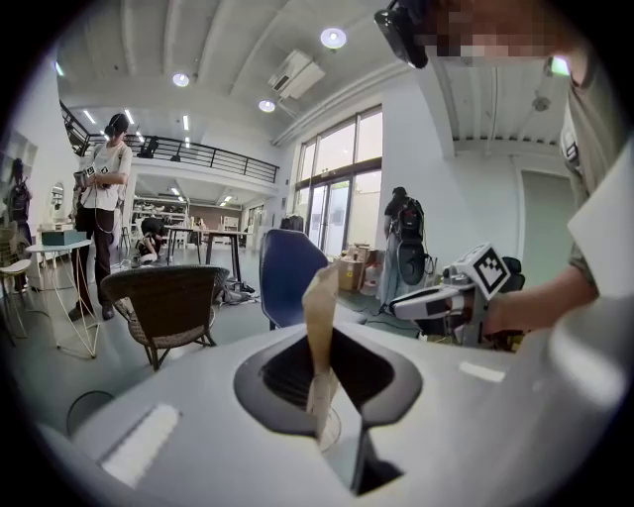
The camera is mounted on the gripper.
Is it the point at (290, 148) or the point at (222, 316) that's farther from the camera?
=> the point at (290, 148)
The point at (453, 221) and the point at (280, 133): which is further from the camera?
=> the point at (280, 133)
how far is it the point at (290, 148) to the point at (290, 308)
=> 19.7ft
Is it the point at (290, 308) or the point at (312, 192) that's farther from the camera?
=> the point at (312, 192)
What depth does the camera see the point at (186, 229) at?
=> 7.1ft
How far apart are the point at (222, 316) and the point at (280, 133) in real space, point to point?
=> 22.0ft
